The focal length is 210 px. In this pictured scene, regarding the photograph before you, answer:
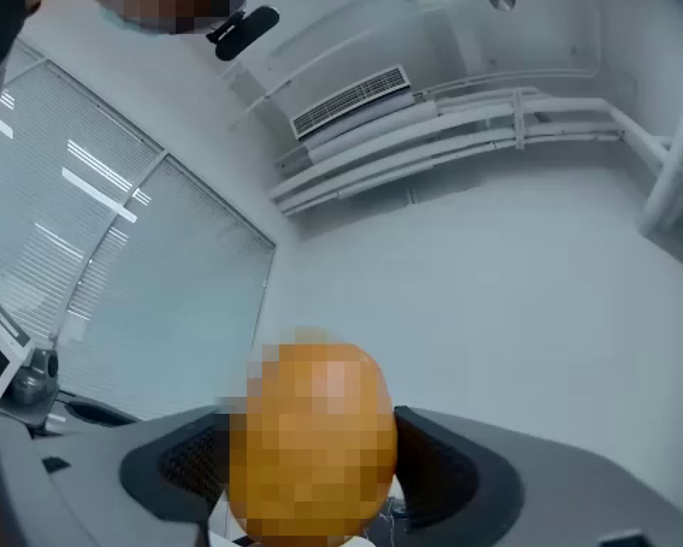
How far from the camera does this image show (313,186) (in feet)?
5.906

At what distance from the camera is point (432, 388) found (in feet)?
3.240

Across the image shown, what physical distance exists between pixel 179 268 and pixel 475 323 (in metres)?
1.694

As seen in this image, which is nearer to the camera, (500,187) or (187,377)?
(187,377)

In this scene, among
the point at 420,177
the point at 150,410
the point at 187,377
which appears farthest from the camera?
the point at 420,177

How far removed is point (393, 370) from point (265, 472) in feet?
3.954

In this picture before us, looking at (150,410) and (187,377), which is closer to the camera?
(150,410)

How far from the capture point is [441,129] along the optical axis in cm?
128.2

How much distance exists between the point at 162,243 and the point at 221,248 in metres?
0.408

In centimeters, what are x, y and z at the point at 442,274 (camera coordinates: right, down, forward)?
(63.2, -0.5, 129.9)

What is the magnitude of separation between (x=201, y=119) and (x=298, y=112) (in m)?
0.802

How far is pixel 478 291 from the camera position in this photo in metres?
1.143

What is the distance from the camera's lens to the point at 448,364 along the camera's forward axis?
40.13 inches

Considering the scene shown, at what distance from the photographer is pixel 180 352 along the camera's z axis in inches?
37.12

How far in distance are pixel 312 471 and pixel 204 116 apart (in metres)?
2.163

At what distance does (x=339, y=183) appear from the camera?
1698 millimetres

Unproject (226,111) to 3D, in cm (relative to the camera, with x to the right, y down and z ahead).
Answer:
(-98.5, -150.2, 157.0)

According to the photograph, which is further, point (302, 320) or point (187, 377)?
point (302, 320)

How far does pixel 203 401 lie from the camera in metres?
0.963

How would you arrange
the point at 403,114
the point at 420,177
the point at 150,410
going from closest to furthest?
the point at 150,410 → the point at 403,114 → the point at 420,177

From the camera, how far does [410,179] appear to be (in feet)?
6.164

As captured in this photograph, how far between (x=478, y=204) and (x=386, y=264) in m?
0.802

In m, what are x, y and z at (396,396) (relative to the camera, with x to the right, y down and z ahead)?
(0.310, 0.656, 1.044)
